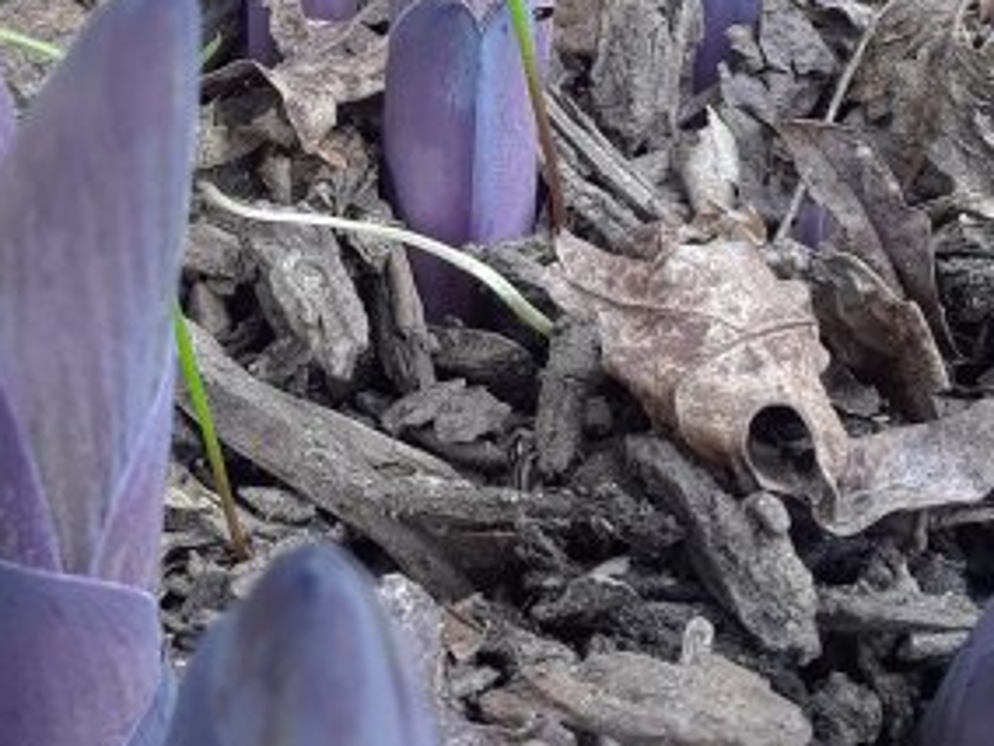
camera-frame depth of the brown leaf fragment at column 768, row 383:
33.5 centimeters
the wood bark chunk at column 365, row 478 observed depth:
34.4 centimeters
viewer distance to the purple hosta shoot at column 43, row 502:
26.4 centimeters
